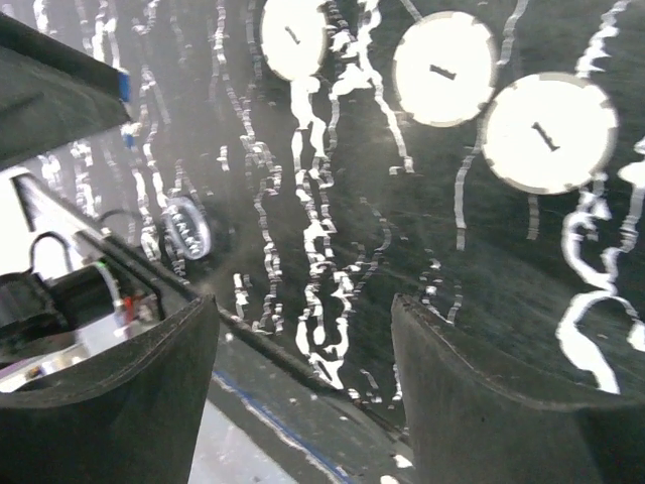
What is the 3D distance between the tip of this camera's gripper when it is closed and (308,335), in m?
0.14

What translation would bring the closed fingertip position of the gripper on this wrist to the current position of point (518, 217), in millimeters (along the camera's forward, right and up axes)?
(16, 79, 30)

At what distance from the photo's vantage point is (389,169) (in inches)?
7.68

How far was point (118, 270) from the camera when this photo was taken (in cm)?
47.8

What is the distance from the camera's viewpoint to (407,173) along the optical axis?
0.623 feet

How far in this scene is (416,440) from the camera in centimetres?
11.6

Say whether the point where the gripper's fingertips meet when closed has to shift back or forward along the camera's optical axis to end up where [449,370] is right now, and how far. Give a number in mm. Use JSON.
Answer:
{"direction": "back", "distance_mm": 60}

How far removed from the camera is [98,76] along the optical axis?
0.672ft

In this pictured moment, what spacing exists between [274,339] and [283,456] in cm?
13.0

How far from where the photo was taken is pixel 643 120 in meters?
0.13

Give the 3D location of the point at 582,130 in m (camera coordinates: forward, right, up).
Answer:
(0.139, 0.081, 0.035)

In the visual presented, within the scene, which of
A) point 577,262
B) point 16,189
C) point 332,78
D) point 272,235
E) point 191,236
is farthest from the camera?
point 16,189

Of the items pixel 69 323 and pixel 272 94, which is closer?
pixel 272 94

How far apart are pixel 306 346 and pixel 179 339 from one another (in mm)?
194

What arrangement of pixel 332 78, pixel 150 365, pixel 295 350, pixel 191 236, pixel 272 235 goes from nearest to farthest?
1. pixel 150 365
2. pixel 332 78
3. pixel 272 235
4. pixel 295 350
5. pixel 191 236

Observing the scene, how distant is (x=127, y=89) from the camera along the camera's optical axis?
8.73 inches

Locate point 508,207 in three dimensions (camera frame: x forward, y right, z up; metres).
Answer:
(0.166, 0.069, 0.013)

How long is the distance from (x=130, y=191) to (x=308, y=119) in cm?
24.5

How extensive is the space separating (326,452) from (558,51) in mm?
300

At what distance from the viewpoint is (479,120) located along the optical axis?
0.16 m

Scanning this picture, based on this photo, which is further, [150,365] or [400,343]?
[400,343]

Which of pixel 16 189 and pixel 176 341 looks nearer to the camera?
pixel 176 341

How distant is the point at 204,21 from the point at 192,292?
0.23 metres

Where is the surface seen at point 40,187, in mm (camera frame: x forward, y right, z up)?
(596, -395, 77)

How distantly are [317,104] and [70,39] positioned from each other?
282 millimetres

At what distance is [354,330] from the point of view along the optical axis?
0.826 feet

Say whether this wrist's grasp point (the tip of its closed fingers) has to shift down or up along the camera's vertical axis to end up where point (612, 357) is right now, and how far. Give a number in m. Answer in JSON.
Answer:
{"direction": "down", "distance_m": 0.021}
